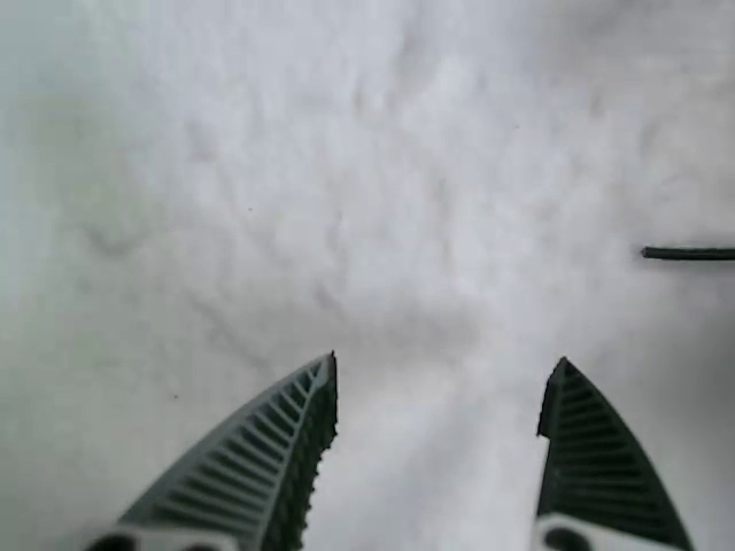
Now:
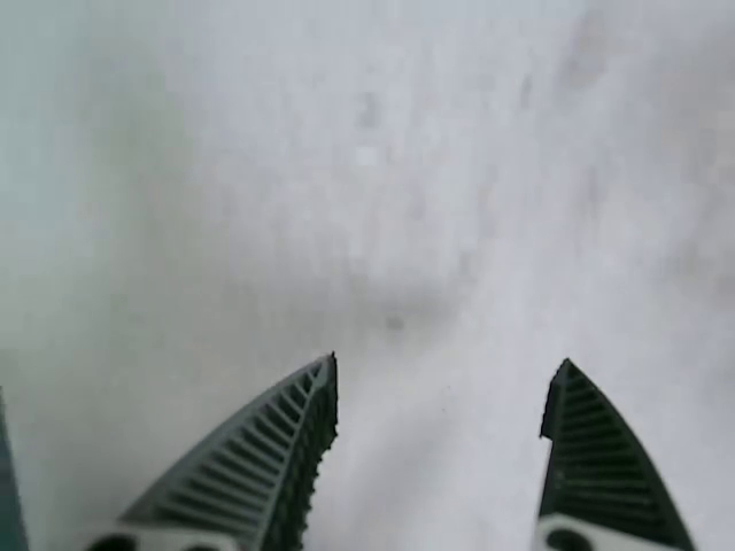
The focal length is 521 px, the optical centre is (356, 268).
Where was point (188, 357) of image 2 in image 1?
[61, 426]
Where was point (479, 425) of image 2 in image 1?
[372, 455]
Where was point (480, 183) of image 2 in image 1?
[336, 201]
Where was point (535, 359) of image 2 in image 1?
[419, 379]
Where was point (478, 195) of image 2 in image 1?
[335, 214]
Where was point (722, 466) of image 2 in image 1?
hidden
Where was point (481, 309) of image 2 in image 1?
[357, 334]
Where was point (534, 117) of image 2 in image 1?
[380, 124]
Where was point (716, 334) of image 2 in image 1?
[599, 329]
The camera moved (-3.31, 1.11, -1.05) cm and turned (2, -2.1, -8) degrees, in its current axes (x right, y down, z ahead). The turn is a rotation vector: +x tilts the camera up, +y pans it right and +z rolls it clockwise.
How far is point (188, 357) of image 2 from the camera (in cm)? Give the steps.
Match in image 1: (61, 426)
Lens distortion: small
Without the rotation = (61, 426) rotated by (-2, 2.1, 8) degrees = (63, 401)
Shift in x = 63 − 188 = -125 px
Pixels from centre = 63 − 356 = -293 px
Depth = (focal length × move right − pixels from centre × move ahead) ÷ shift = (521 × (-3.31) − (-293) × (-1.05)) ÷ (-125) = (-1724.51 − 307.65) ÷ (-125) = -2032.16 ÷ (-125) = 16.3 cm
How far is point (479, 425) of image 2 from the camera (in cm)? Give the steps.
Match in image 1: (372, 455)
Lens distortion: small
Without the rotation = (372, 455) rotated by (-2, 2.1, 8) degrees = (364, 478)
Shift in x = 364 − 479 = -115 px
Pixels from centre = 364 − 356 = 8 px
Depth = (focal length × move right − pixels from centre × move ahead) ÷ shift = (521 × (-3.31) − 8 × (-1.05)) ÷ (-115) = (-1724.51 − (-8.4)) ÷ (-115) = -1716.11 ÷ (-115) = 14.9 cm
